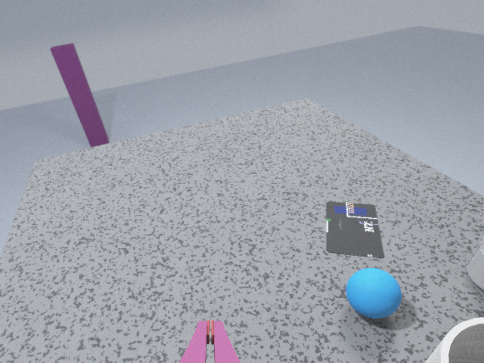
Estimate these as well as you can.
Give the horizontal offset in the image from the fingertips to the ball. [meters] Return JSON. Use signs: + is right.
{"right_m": 0.122}

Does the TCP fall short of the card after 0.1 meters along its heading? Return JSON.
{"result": true}

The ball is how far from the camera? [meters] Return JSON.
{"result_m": 0.225}

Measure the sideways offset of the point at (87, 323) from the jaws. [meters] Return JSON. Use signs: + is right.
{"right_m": -0.114}

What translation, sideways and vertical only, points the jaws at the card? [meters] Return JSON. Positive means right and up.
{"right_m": 0.155, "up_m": 0.038}

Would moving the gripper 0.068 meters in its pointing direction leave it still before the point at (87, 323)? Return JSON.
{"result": true}

